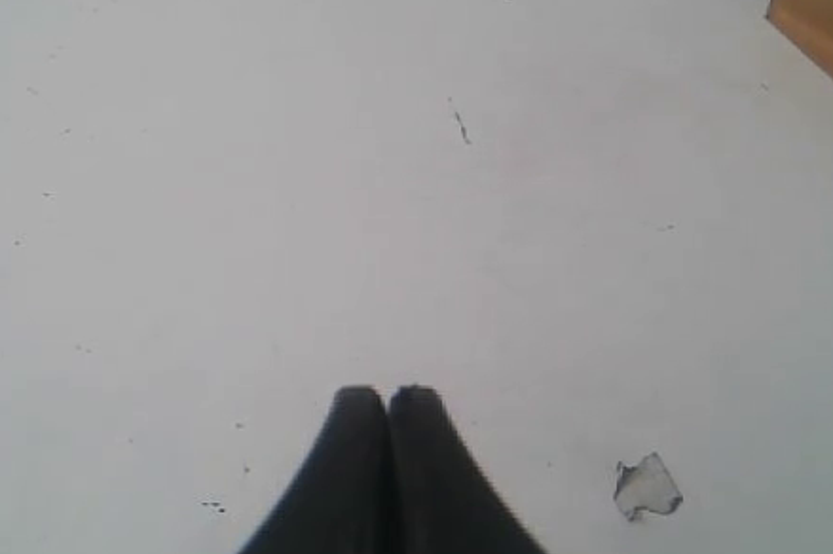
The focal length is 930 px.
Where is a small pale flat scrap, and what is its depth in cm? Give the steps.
Location: (646, 490)
Endpoints: (614, 497), (672, 480)
Span in the image = √((672 - 614)² + (497 - 480)²) = 60 px
Actual span ≈ 1.9 cm
Depth = focal length × actual span / span in the image = 930 × 1.9 / 60 = 29.4 cm
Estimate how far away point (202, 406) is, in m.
0.34
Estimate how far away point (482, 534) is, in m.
0.08
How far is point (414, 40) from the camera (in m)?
0.53
